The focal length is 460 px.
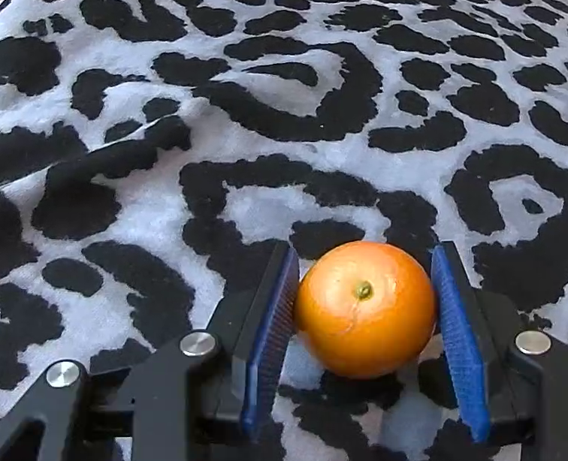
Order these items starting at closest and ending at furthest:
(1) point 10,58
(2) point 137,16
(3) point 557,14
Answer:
(1) point 10,58 → (2) point 137,16 → (3) point 557,14

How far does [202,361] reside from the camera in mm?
80

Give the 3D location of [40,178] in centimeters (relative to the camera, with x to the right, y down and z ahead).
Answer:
(-8.2, -1.3, 14.0)

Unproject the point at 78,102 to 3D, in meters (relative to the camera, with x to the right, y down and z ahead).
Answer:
(-0.082, -0.045, 0.164)

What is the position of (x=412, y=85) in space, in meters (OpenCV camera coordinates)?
(0.058, -0.065, 0.198)

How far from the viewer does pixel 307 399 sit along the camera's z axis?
0.128 metres

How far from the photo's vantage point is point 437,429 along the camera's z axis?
124 mm

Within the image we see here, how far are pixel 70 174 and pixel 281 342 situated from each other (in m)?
0.092

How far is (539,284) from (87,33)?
215 millimetres

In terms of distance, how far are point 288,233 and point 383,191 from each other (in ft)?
0.130

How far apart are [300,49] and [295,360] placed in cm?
13.8

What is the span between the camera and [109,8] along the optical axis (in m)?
0.192

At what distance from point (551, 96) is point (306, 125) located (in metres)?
0.133

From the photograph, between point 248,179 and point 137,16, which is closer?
point 248,179

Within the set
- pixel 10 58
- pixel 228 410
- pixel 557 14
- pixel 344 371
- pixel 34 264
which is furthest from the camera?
pixel 557 14

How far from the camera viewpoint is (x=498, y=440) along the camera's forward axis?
0.068 m

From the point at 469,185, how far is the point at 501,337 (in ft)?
0.346

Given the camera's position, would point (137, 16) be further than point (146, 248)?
Yes

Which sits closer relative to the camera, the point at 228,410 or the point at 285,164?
the point at 228,410

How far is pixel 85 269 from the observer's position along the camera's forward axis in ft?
0.455

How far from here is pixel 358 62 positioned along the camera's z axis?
201 millimetres

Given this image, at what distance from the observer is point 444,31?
0.746 ft

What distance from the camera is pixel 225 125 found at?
16.8cm
